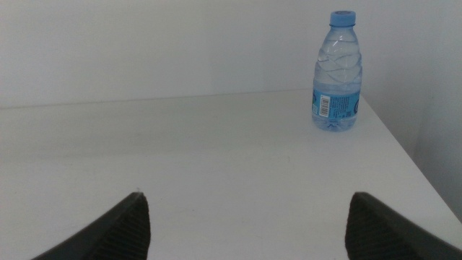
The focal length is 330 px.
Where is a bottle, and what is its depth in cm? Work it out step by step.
Position in the image: (339, 67)
Endpoints: (315, 69), (361, 72)
Size in the image = sqrt((361 - 315)^2 + (72 - 69)^2) = 46 px
Actual size: about 6.1 cm
Distance from the camera = focal length * actual size / size in the image = 330 * 6.1 / 46 = 43.8 cm
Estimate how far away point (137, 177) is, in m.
0.423
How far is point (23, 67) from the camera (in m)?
0.621
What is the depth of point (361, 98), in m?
0.589
